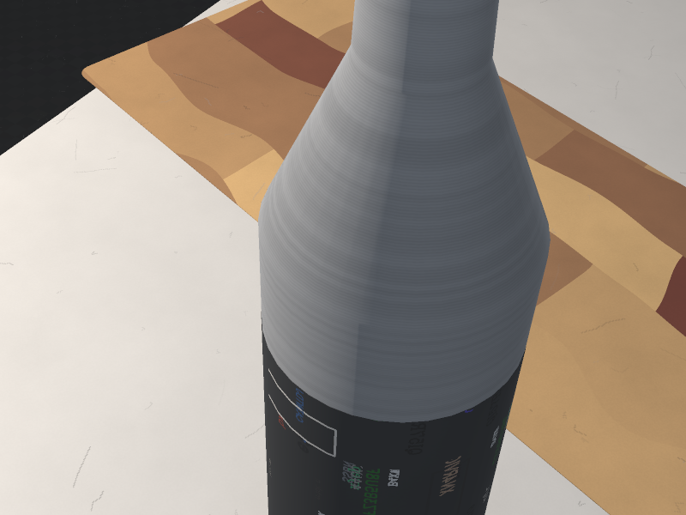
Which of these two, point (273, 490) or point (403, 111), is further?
point (273, 490)

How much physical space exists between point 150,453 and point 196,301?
0.09 metres

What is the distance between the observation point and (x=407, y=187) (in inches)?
8.78

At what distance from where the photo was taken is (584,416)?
45.0 cm

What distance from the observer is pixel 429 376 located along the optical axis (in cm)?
24.8

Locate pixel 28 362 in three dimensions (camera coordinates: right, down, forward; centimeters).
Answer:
(-14.4, 4.8, 46.2)

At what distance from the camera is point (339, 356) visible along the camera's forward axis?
248 mm

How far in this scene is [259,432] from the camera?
1.439 feet

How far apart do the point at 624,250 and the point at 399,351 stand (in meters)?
0.32

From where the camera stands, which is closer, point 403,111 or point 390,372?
point 403,111

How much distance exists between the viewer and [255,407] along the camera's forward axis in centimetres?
44.8

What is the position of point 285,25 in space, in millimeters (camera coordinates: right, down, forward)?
(-38, -155, 672)

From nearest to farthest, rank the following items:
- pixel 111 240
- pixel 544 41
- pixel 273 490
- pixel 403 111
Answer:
pixel 403 111 < pixel 273 490 < pixel 111 240 < pixel 544 41

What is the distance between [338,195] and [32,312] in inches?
11.68

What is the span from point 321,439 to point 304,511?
0.139 ft

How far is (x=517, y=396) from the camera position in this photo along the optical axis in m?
0.46

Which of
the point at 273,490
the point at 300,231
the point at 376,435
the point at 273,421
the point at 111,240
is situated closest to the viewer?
the point at 300,231

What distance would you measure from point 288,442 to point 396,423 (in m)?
0.04

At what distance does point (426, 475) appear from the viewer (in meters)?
0.28

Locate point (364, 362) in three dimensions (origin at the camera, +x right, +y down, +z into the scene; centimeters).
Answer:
(0.5, 2.6, 24.6)

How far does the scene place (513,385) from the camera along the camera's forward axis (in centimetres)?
28.1

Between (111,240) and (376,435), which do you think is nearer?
(376,435)
